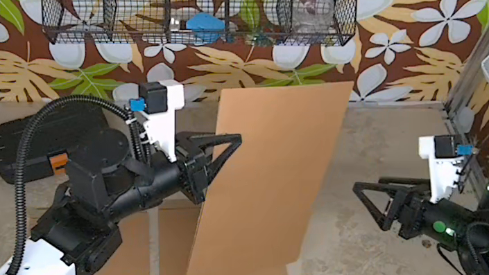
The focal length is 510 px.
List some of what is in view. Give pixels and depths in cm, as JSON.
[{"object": "blue object in basket", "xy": [207, 28], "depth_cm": 95.8}]
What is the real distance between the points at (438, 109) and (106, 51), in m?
0.826
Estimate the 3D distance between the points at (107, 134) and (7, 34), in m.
0.681
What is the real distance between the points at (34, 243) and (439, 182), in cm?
52.5
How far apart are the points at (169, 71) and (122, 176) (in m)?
0.688
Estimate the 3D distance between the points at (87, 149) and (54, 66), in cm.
70.6
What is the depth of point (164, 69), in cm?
118.6
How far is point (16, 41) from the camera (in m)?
1.126
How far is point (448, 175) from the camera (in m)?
0.680
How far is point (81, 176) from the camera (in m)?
0.522
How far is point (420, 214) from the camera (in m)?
0.678
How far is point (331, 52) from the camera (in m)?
1.163
